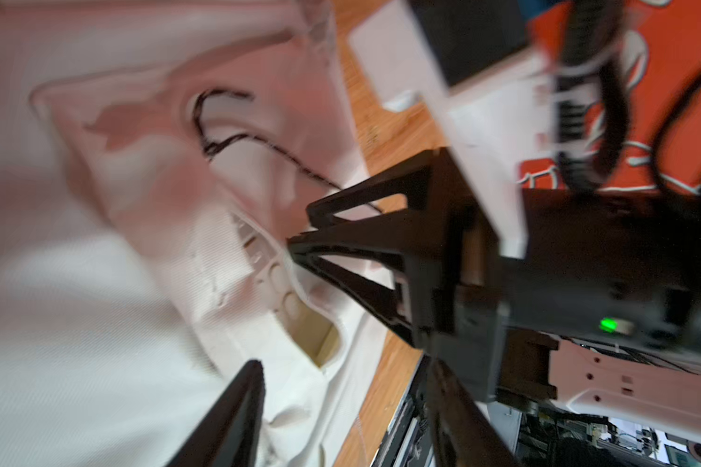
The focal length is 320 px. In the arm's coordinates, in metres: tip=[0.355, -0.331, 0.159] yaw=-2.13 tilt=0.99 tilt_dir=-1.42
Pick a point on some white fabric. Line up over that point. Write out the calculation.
White fabric: at (5, 197)
Spot straight below the gripper: (226, 333)
Gap right in the image ~ -0.068 m
Gap up in the image ~ 0.052 m
Image right, in the arm's axes = (cos(yaw), sin(yaw)) = (cos(-2.13), sin(-2.13)) = (-0.531, -0.848)
Image up, in the arm's axes = (-sin(yaw), cos(yaw)) = (0.848, -0.531)
Move = gap right * image right + gap up * image up = -0.068 * (-0.531, -0.848) + 0.052 * (0.848, -0.531) = (0.080, 0.030) m
New position = tip + move = (0.355, -0.331) + (0.080, 0.030) = (0.435, -0.301) m
Distance to move = sqrt(0.080**2 + 0.030**2) = 0.085 m
Already lined up (within 0.02 m)? 0.085 >= 0.02, so no
